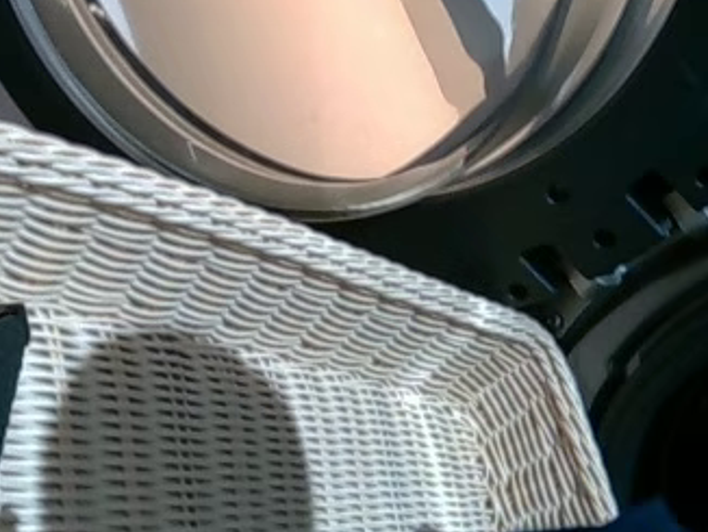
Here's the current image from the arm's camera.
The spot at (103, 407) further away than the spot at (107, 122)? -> No
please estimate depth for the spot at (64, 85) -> Approximately 13.8 in
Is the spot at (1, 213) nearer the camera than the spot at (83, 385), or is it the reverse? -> The spot at (1, 213)
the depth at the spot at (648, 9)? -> Approximately 12.9 in
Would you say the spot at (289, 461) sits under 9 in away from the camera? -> No
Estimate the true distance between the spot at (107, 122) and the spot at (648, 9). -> Approximately 8.6 in
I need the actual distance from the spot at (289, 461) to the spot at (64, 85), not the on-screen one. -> Approximately 7.3 in
